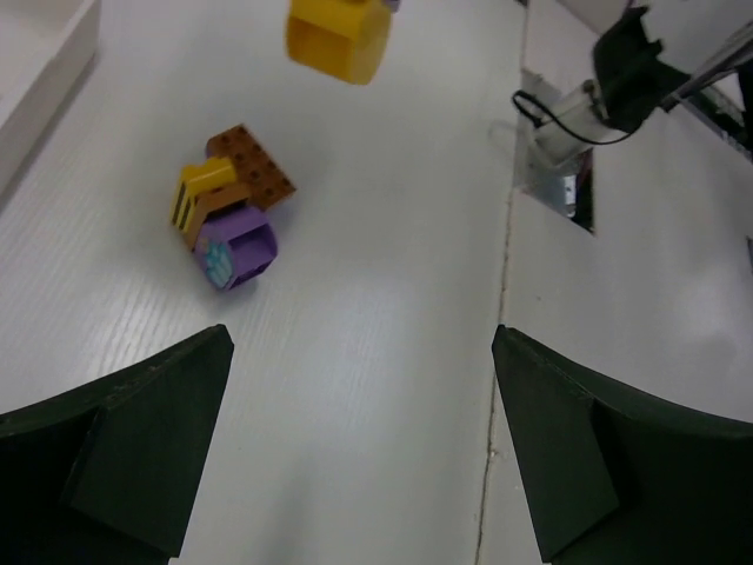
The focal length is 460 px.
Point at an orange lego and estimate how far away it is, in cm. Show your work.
Location: (233, 144)
Edge pixels: (220, 134), (278, 201)
Apparent span = √((278 − 220)² + (201 − 134)²) = 89 px
True span ≈ 6.2 cm
Depth = focal length × true span ÷ apparent span = 460 × 6.2 ÷ 89 = 32.0 cm
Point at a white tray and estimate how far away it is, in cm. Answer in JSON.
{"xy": [45, 70], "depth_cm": 25.5}
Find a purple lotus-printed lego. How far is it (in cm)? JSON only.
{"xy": [237, 244], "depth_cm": 27.8}
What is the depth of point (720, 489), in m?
0.053
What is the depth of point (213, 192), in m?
0.279
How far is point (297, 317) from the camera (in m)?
0.337
